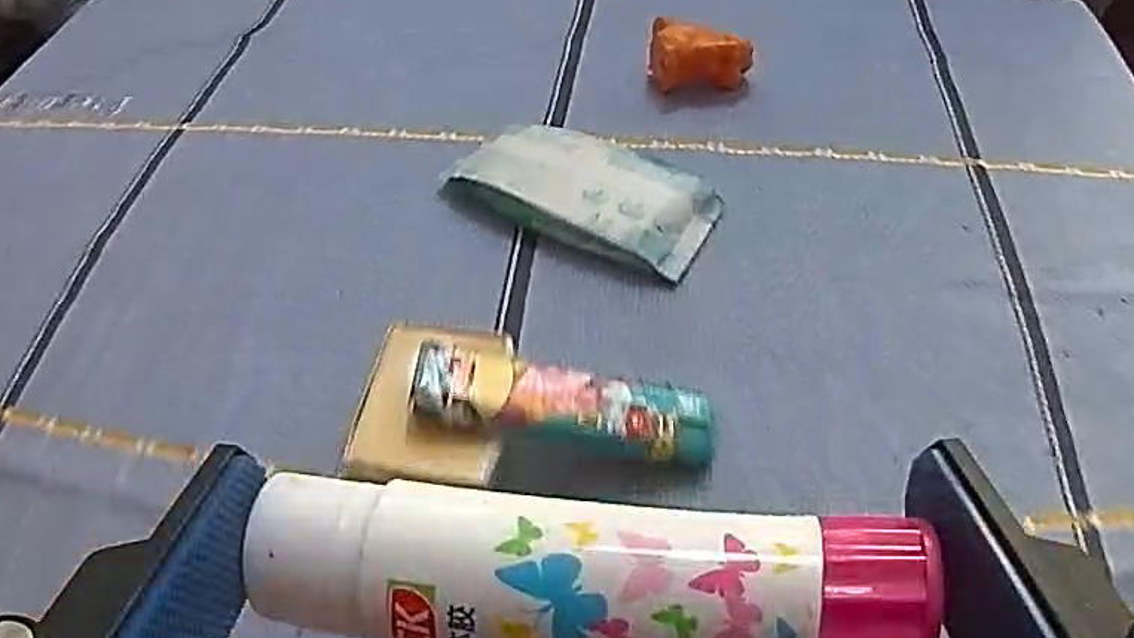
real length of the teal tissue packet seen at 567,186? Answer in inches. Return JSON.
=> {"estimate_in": 3.5}
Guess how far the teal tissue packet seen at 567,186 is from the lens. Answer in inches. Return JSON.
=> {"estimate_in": 12.1}
